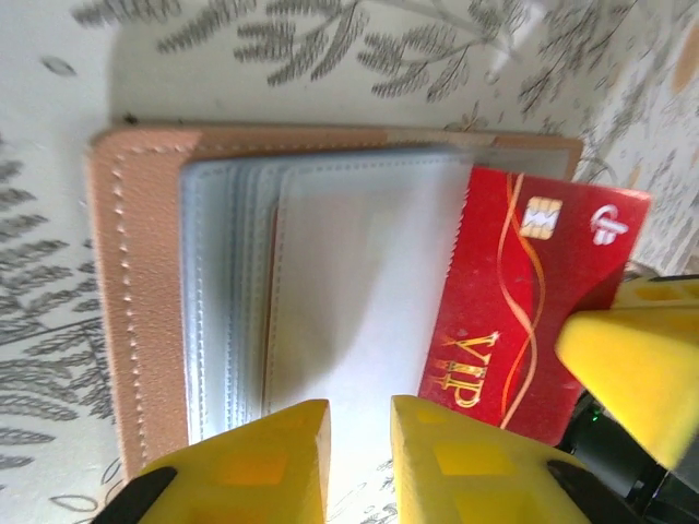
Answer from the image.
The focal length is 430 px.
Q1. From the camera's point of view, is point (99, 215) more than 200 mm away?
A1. no

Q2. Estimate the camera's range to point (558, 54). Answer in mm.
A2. approx. 135 mm

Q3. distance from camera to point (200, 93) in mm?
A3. approx. 68 mm

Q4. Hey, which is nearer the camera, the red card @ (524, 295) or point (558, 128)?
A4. the red card @ (524, 295)

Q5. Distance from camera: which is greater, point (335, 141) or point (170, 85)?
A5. point (335, 141)

